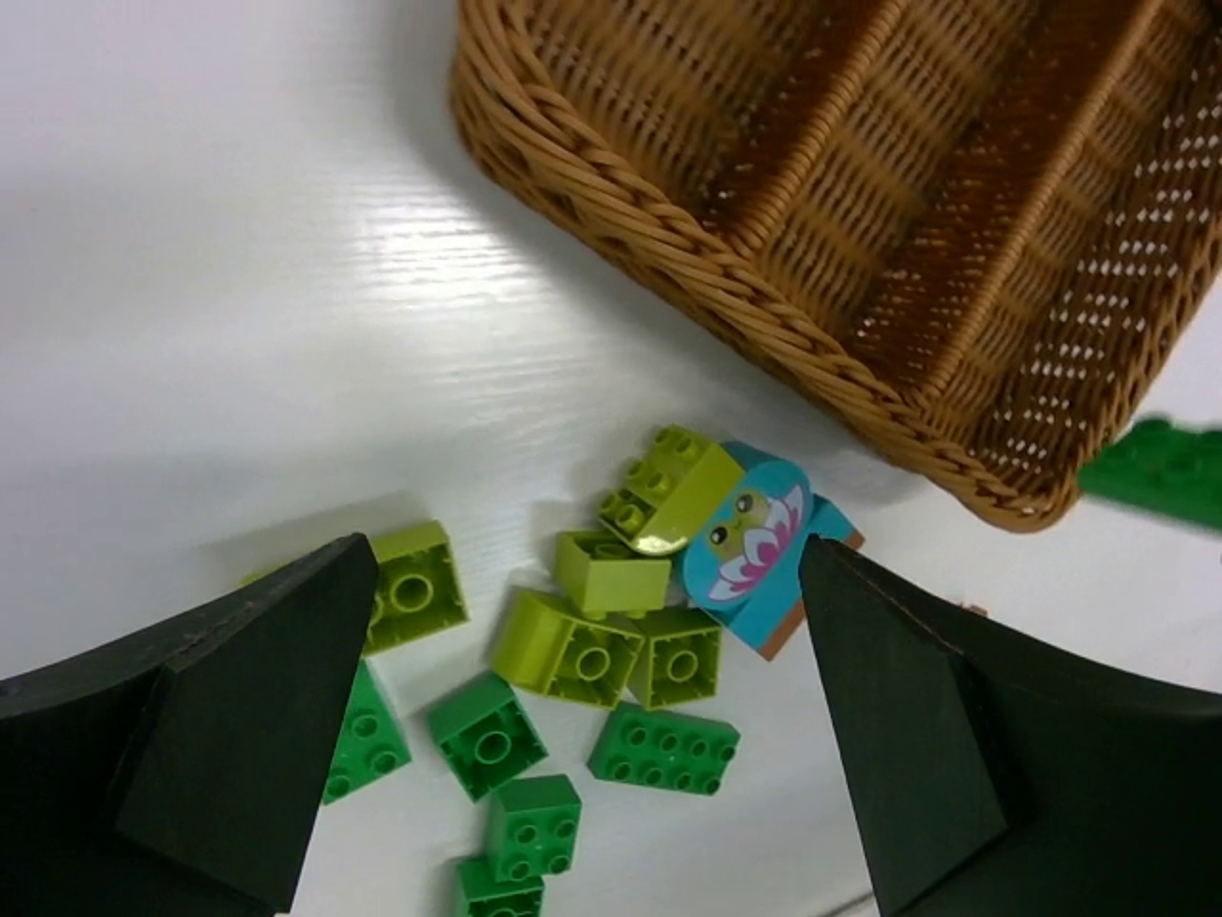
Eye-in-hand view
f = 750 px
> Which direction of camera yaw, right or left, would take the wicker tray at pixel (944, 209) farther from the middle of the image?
left
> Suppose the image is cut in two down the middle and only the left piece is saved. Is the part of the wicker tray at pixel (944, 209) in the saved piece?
no
